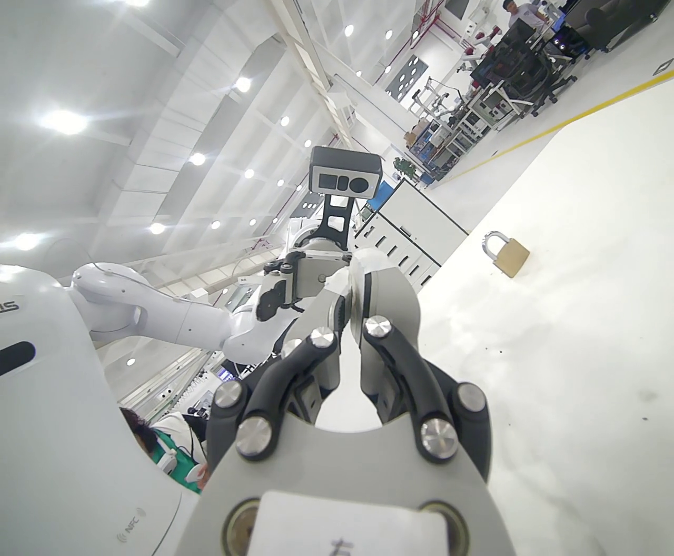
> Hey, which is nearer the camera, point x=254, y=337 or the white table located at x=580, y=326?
The white table located at x=580, y=326.
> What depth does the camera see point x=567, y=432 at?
157 mm.
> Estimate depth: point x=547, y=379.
196 mm.
